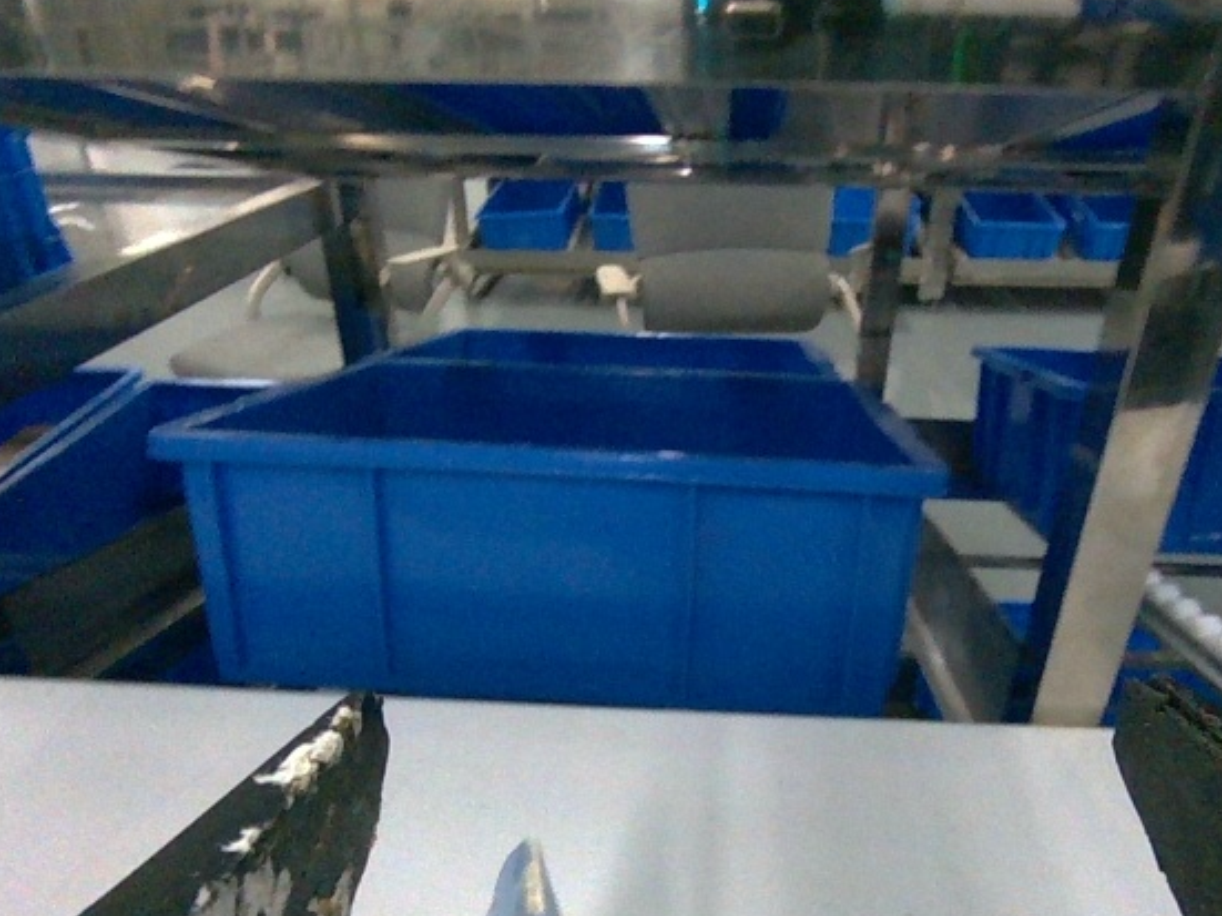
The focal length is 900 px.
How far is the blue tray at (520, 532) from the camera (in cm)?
53.6
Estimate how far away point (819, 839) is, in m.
0.42
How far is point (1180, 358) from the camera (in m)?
0.38
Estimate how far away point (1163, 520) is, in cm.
42.0
